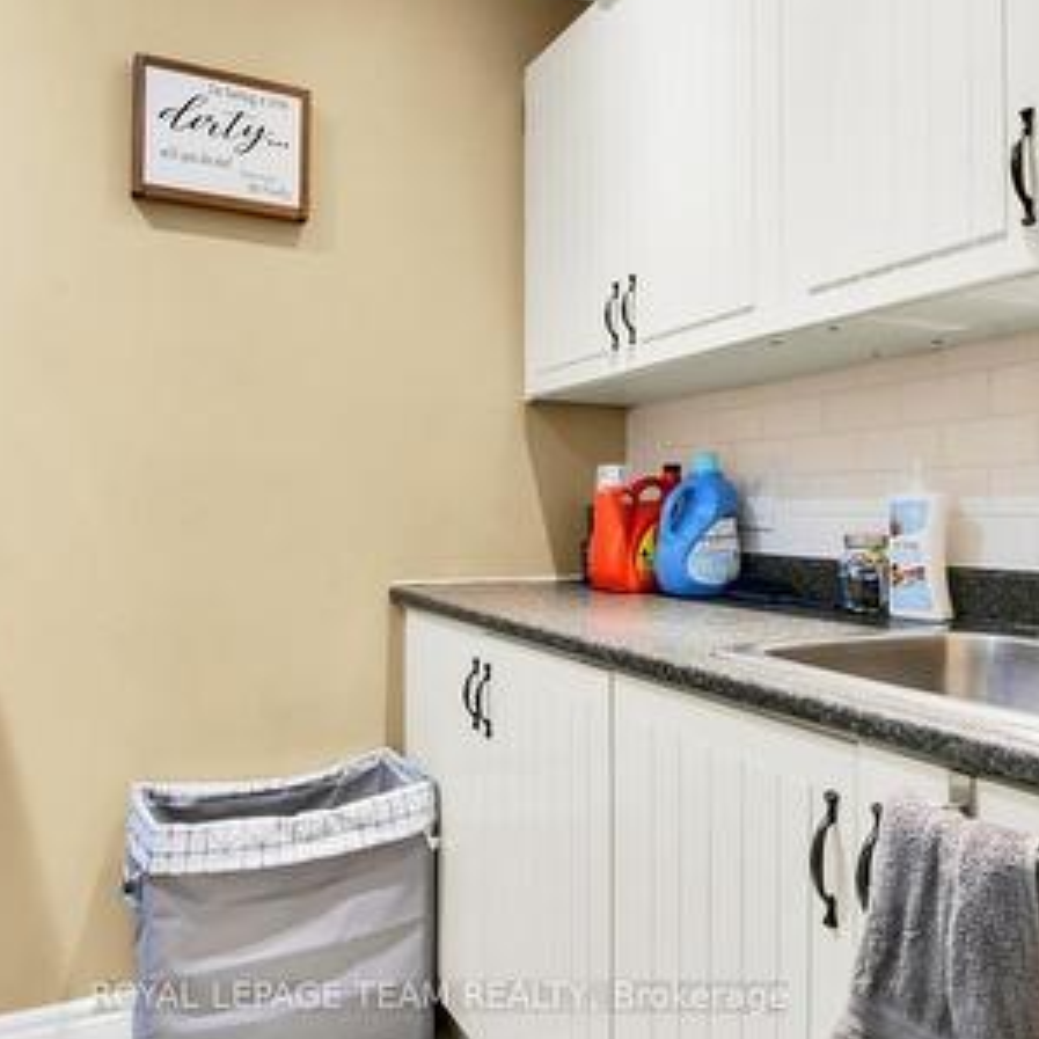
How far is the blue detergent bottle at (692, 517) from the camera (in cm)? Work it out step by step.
Opposite edges: (701, 454), (700, 597)
Real span ≈ 32.1 cm
Span in the image = √((701 − 700)² + (597 − 454)²) = 143 px
Focal length ≈ 850 px
Depth = focal length × real span / span in the image = 850 × 32.1 / 143 = 190.8 cm
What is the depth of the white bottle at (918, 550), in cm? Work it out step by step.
Opposite edges: (914, 493), (921, 623)
Real span ≈ 22.8 cm
Span in the image = √((921 − 914)² + (623 − 493)²) = 130 px
Depth = focal length × real span / span in the image = 850 × 22.8 / 130 = 149.1 cm
